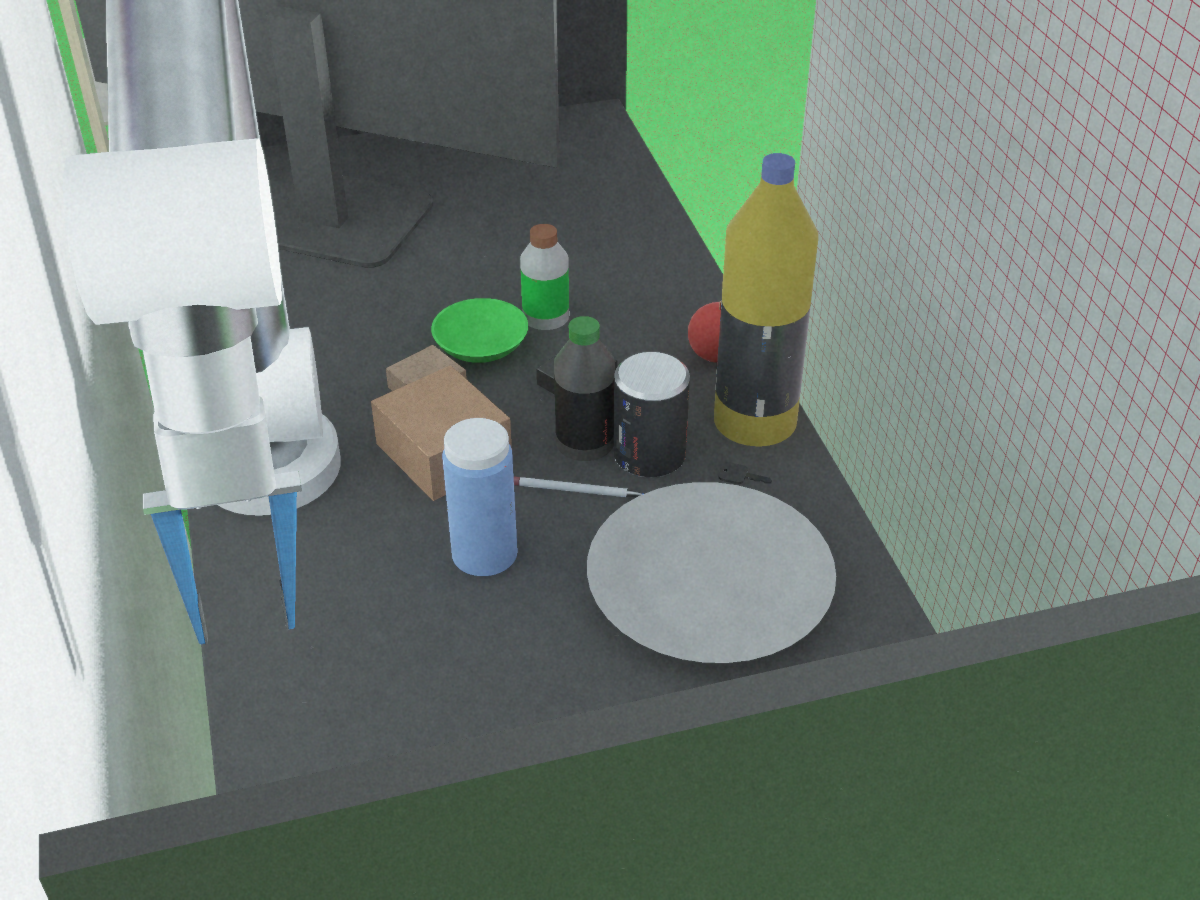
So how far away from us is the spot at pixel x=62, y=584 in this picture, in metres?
1.14 metres.
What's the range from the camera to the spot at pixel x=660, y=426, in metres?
1.44 metres.
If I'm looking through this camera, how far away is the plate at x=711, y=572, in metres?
1.39 metres.
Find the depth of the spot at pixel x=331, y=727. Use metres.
1.26 metres.
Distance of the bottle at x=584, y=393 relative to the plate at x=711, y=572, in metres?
0.22 metres.
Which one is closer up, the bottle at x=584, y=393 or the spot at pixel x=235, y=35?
The spot at pixel x=235, y=35.
